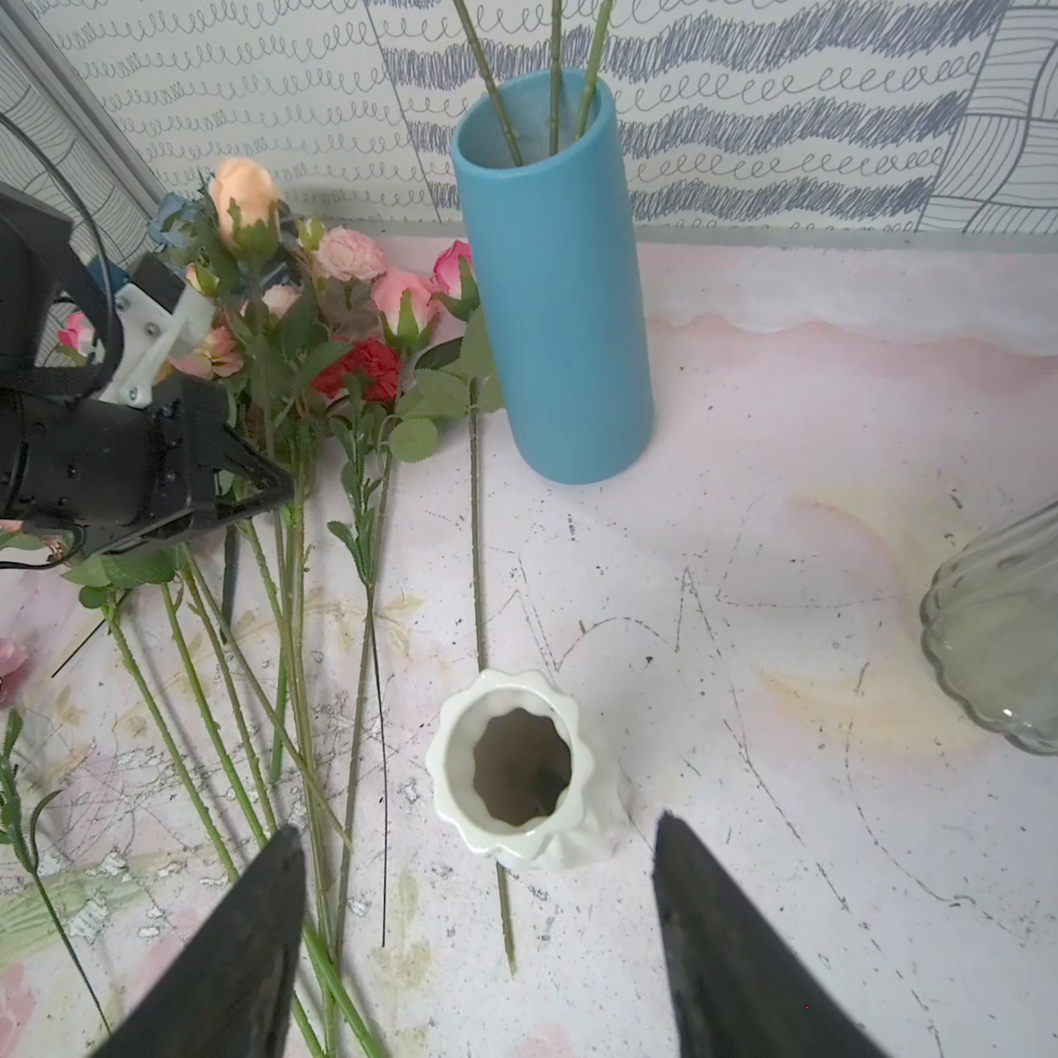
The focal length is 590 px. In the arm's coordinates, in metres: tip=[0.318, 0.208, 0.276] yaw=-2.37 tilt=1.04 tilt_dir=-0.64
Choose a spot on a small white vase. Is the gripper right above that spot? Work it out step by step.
Small white vase: pixel (577, 835)
Where the gripper would land: (602, 892)
Offset right in the image ≈ 0.006 m (measured in the arm's xy plane; from this camera angle, the point appears left of the landing spot)
Offset up in the image ≈ 0.011 m
Image right, in the arm's axes = (cos(yaw), sin(yaw)) = (cos(-2.37), sin(-2.37)) = (-0.717, -0.697)
Image up, in the arm's axes = (-sin(yaw), cos(yaw)) = (0.697, -0.717)
Move = offset right × image right + offset up × image up = 0.006 × (-0.717, -0.697) + 0.011 × (0.697, -0.717) = (0.003, -0.012) m
Goal = tip + move = (0.318, 0.208) + (0.003, -0.012) = (0.321, 0.196) m
Distance to move = √(0.003² + (-0.012)²) = 0.012 m
Lined up (within 0.02 m)? 0.012 < 0.02, so yes
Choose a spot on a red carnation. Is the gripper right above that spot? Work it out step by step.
Red carnation: pixel (370, 358)
Where the gripper would land: (602, 892)
Offset right in the image ≈ -0.135 m
Offset up in the image ≈ 0.325 m
Image right, in the arm's axes = (cos(yaw), sin(yaw)) = (cos(-2.37), sin(-2.37)) = (-0.717, -0.697)
Image up, in the arm's axes = (-sin(yaw), cos(yaw)) = (0.697, -0.717)
Move = offset right × image right + offset up × image up = -0.135 × (-0.717, -0.697) + 0.325 × (0.697, -0.717) = (0.323, -0.139) m
Goal = tip + move = (0.318, 0.208) + (0.323, -0.139) = (0.641, 0.069) m
Distance to move = √(0.323² + (-0.139)²) = 0.352 m
Lined up (within 0.02 m)? 0.352 ≥ 0.02, so no
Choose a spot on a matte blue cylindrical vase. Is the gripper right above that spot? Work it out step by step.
Matte blue cylindrical vase: pixel (547, 214)
Where the gripper would land: (602, 892)
Offset right in the image ≈ 0.017 m (measured in the arm's xy plane; from this camera angle, the point appears left of the landing spot)
Offset up in the image ≈ 0.228 m
Image right, in the arm's axes = (cos(yaw), sin(yaw)) = (cos(-2.37), sin(-2.37)) = (-0.717, -0.697)
Image up, in the arm's axes = (-sin(yaw), cos(yaw)) = (0.697, -0.717)
Move = offset right × image right + offset up × image up = 0.017 × (-0.717, -0.697) + 0.228 × (0.697, -0.717) = (0.147, -0.175) m
Goal = tip + move = (0.318, 0.208) + (0.147, -0.175) = (0.465, 0.033) m
Distance to move = √(0.147² + (-0.175)²) = 0.229 m
Lined up (within 0.02 m)? 0.229 ≥ 0.02, so no
